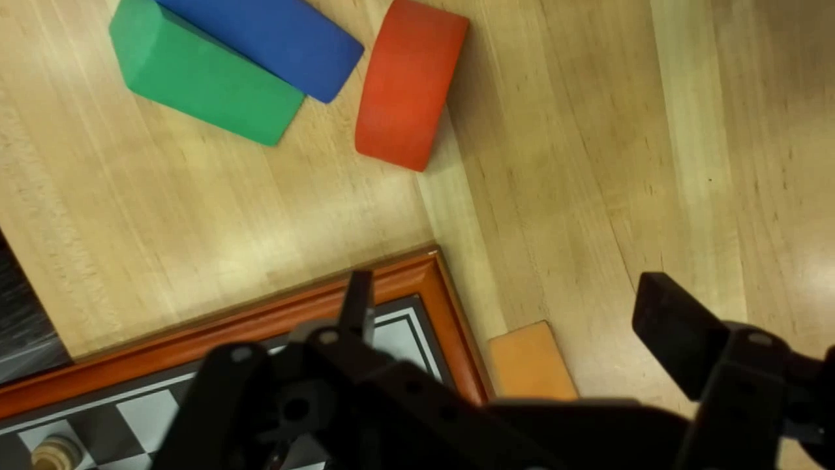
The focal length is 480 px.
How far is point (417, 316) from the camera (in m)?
0.27
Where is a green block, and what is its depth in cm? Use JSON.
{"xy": [184, 70], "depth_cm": 21.5}
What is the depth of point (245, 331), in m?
0.29
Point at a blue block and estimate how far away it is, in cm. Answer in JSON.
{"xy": [279, 33], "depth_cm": 22.7}
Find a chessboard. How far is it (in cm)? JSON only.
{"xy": [114, 420], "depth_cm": 30.9}
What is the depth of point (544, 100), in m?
0.25
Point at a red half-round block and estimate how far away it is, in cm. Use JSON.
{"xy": [419, 43], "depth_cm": 21.0}
